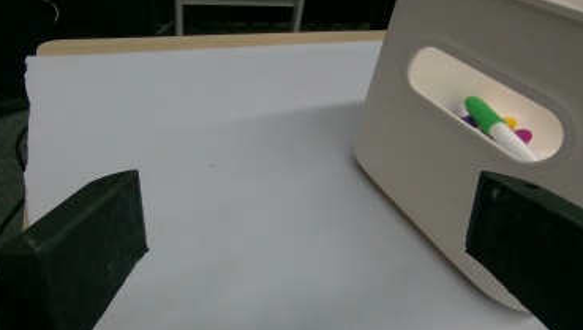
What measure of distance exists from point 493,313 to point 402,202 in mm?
82

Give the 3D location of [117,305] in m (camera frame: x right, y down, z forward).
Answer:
(-0.089, 0.072, 0.170)

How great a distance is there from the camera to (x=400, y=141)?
22.9 cm

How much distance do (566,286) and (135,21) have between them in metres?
1.907

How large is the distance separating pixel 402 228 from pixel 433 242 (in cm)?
2.2

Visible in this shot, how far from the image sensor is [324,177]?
10.65 inches

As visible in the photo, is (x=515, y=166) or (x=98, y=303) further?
(x=515, y=166)

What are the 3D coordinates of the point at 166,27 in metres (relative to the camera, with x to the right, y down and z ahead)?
(-0.741, -0.816, 1.981)

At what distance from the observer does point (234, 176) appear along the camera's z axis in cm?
25.5

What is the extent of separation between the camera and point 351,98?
0.371 metres

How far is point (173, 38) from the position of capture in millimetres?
431

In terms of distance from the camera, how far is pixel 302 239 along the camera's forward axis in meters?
0.222

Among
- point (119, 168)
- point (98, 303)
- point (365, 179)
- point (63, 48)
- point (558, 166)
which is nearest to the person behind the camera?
point (98, 303)

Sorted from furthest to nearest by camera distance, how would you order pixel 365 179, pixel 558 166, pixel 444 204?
1. pixel 365 179
2. pixel 444 204
3. pixel 558 166

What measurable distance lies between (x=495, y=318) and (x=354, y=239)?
0.293 ft

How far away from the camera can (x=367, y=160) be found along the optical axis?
268 millimetres

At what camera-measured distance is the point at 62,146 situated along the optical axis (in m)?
0.247

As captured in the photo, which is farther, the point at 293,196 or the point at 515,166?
the point at 293,196

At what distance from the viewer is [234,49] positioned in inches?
16.43

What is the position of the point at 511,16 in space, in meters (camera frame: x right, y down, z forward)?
(0.096, -0.065, 0.153)

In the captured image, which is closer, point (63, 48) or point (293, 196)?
point (293, 196)

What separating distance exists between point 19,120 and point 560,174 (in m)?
1.669
